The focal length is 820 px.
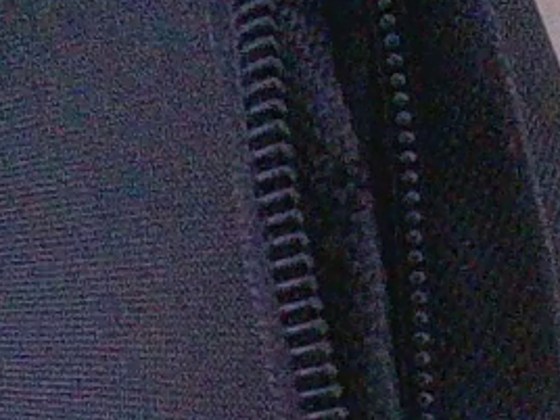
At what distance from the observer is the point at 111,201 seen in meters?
0.170

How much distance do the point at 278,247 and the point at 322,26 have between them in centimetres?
2.7

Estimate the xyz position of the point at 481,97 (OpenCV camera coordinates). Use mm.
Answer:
(25, -14, 100)

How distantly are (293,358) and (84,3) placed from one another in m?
0.116

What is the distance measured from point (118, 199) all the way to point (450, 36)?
0.088 meters

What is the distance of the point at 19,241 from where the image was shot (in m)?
0.181

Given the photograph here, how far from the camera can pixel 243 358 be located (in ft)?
0.500

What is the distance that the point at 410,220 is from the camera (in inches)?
3.67

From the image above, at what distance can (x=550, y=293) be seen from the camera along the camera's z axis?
3.66 inches

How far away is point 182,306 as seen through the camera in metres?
0.161

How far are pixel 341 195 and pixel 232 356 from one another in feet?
0.246

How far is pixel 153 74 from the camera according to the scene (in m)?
0.166

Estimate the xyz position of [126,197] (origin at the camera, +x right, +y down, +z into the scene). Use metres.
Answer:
(-0.030, -0.002, 0.168)

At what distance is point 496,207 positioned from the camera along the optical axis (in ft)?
0.313

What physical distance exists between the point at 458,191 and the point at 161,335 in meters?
0.085

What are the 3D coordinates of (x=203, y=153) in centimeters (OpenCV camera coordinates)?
(-1.4, -1.0, 16.2)

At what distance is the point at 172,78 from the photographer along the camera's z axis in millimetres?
164
